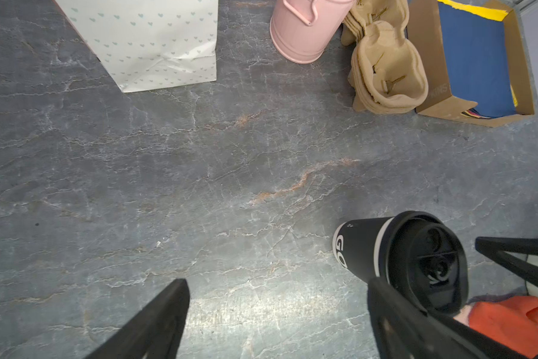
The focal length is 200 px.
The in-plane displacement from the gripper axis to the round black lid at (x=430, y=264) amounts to 13.3 centimetres to the right and 5.0 centimetres down.
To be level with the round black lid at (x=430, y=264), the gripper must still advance 5.8 centimetres.
